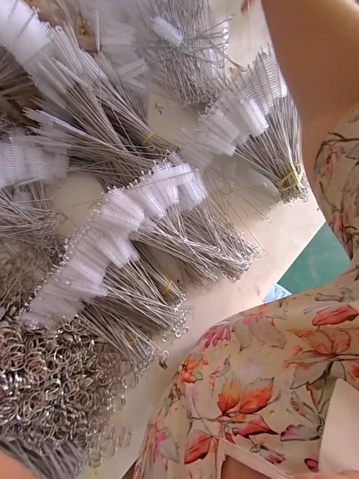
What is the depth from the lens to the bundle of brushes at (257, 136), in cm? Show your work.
Edges: (202, 116), (308, 195)
Real span parallel to the image plane: about 21.2 cm
Span in the image = sqrt((308 - 202)^2 + (195 - 116)^2) = 132 px
Focal length: about 220 px
Distance from the camera = focal length * real span / span in the image = 220 * 21.2 / 132 = 35.3 cm
